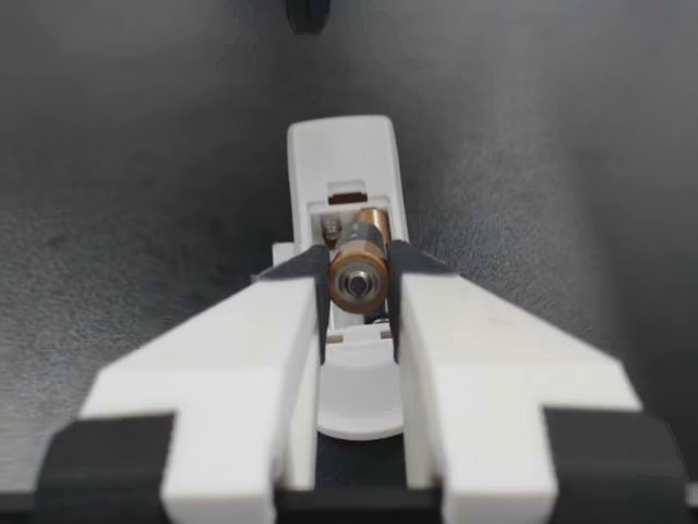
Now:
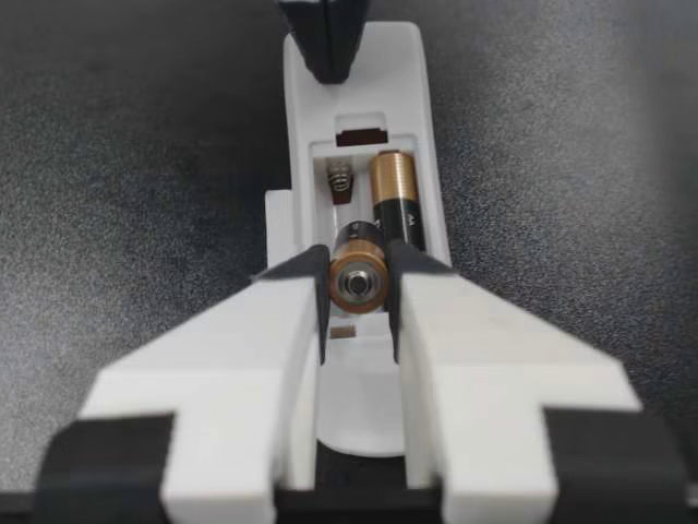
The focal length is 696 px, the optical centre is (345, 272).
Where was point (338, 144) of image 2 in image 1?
[330, 204]
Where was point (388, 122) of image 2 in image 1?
[367, 187]
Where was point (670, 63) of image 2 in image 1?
[588, 143]
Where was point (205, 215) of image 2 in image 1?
[225, 263]
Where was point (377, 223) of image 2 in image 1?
hidden
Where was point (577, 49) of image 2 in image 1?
[515, 134]
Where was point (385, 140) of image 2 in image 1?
[365, 200]
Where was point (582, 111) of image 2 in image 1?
[520, 180]
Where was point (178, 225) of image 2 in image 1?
[204, 272]
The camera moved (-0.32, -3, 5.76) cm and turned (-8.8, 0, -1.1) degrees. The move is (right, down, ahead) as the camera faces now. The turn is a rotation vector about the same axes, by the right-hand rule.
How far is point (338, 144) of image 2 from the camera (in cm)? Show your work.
Match in image 1: (330, 204)
Lens distortion: small
Without the rotation = (330, 204) rotated by (8.8, 0, 1.1) degrees = (332, 93)
Shift in y = 93 − 144 = -51 px
Pixels from centre = 93 − 272 = -179 px
Depth = (focal length × move down − pixels from centre × move ahead) ÷ shift = (696 × (-3) − (-179) × 5.76) ÷ (-51) = (-2088 − (-1031.04)) ÷ (-51) = -1056.96 ÷ (-51) = 20.7 cm
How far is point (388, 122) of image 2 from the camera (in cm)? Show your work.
Match in image 1: (367, 187)
Lens distortion: small
Without the rotation = (367, 187) rotated by (8.8, 0, 1.1) degrees = (370, 76)
Shift in y = 76 − 122 = -46 px
Pixels from centre = 76 − 272 = -196 px
Depth = (focal length × move down − pixels from centre × move ahead) ÷ shift = (696 × (-3) − (-196) × 5.76) ÷ (-46) = (-2088 − (-1128.96)) ÷ (-46) = -959.04 ÷ (-46) = 20.8 cm
